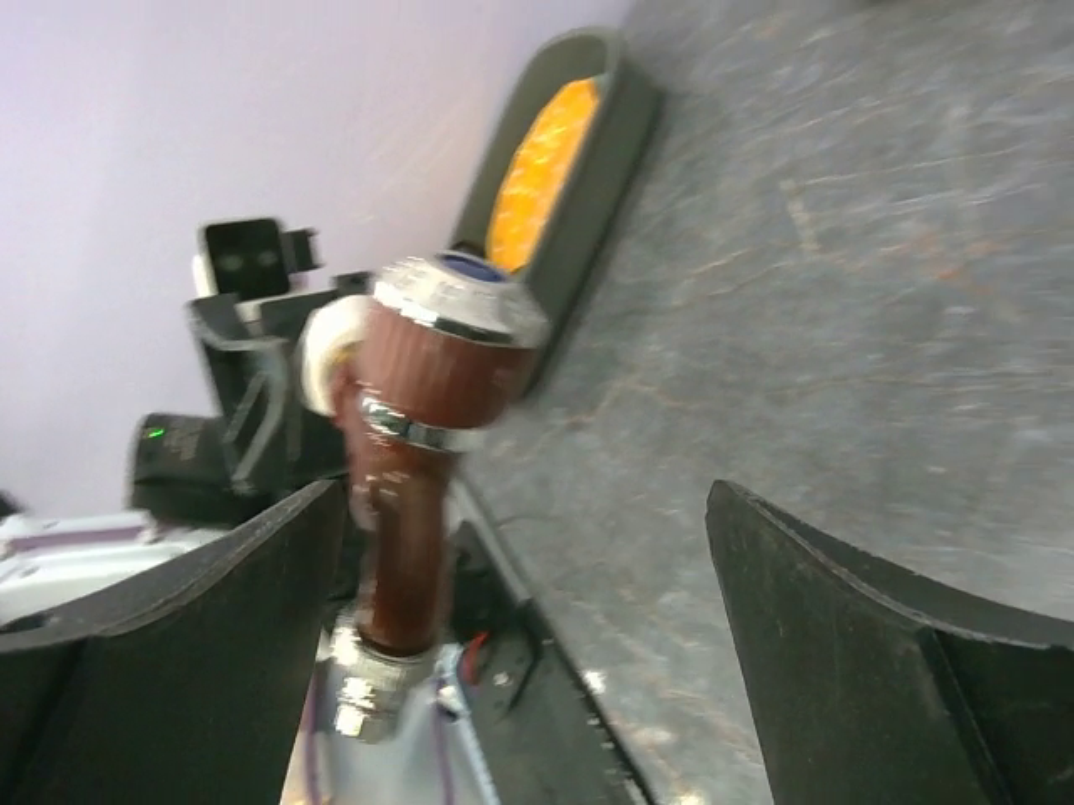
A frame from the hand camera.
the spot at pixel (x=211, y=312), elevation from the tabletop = 0.268 meters.
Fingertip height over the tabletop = 0.194 meters.
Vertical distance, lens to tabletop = 0.264 meters.
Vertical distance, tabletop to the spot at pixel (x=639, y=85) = 0.029 meters.
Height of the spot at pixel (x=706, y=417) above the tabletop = 0.000 meters.
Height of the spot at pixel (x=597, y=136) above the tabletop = 0.052 meters.
